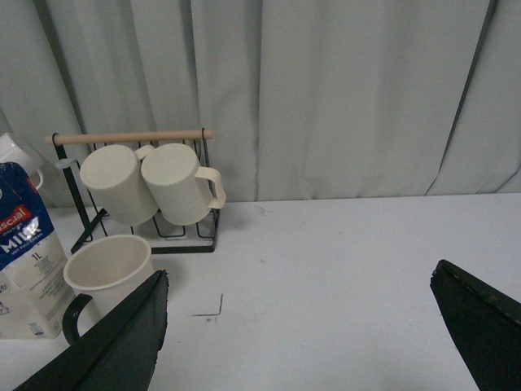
[request] Tell me how wide the cup at (174, 175) is. Give it in centimeters. Number only.
[reply] 8.0
[request] The cup at (174, 175), length end to end in centimeters? Number only.
[reply] 11.6
